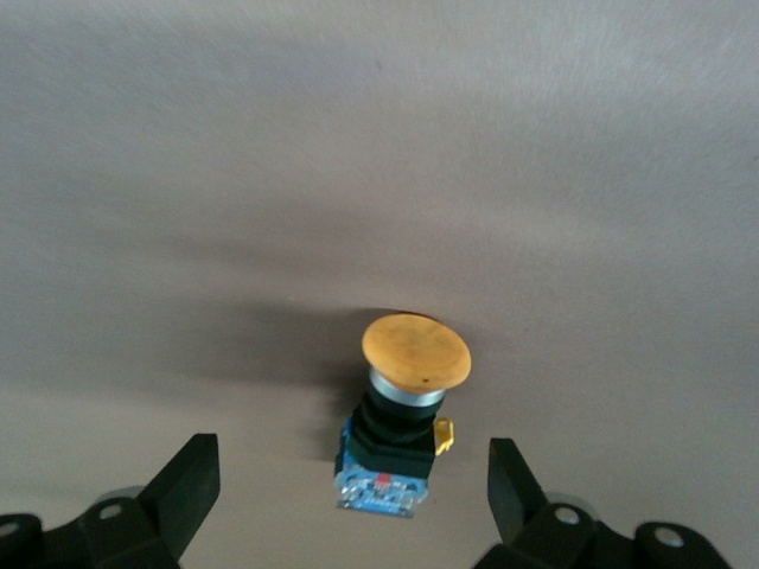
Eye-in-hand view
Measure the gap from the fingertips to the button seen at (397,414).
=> 2.5 centimeters
